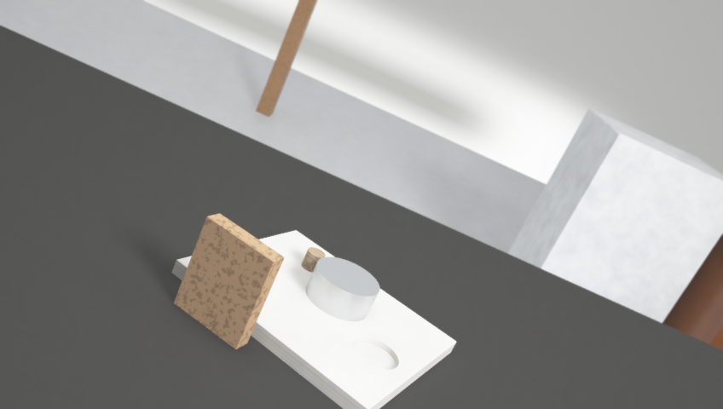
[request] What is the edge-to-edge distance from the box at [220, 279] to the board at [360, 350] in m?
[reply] 0.010
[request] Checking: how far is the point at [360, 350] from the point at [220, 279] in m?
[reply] 0.106
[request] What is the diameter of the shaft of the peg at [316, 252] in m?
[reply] 0.014
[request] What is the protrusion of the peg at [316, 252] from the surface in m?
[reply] 0.013
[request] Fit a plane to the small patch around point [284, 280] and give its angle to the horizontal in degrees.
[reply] 0
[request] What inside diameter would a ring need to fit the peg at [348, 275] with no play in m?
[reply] 0.047
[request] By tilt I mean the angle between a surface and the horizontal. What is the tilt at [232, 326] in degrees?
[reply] 90
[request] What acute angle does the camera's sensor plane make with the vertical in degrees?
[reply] 19
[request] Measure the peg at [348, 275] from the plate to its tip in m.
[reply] 0.021
